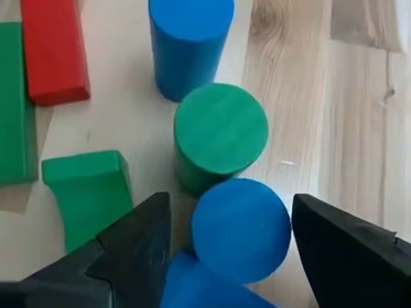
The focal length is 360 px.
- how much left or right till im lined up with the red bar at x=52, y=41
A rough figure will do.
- Left by 82 millimetres.
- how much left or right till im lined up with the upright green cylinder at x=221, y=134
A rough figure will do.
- Left by 6 millimetres.
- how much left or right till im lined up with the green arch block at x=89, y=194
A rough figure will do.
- Left by 59 millimetres.
